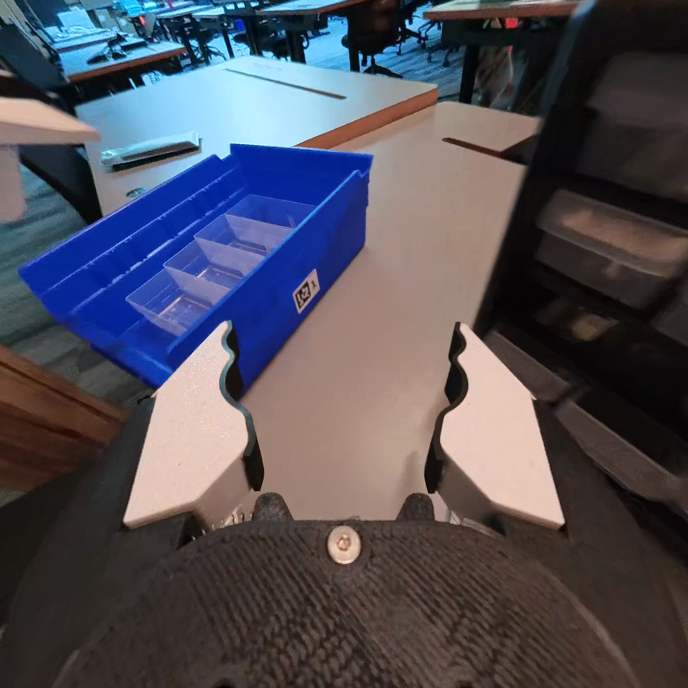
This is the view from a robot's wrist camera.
[request] What's the camera's distance to pixel [472, 36]?
[reply] I'd estimate 1.533m.
[request] Does the gap between the lens and pixel [189, 223] exceed 0.2m? (Y/N)
[reply] Y
[request] Is pixel [159, 468] more in the foreground than pixel [288, 146]? (Y/N)
[reply] Y
[request] Less than 0.03m between the lens and pixel [196, 552]? (Y/N)
[reply] N
[request] Which object has the greater depth, pixel [100, 61] or pixel [98, 40]?
[reply] Pixel [98, 40] is deeper.
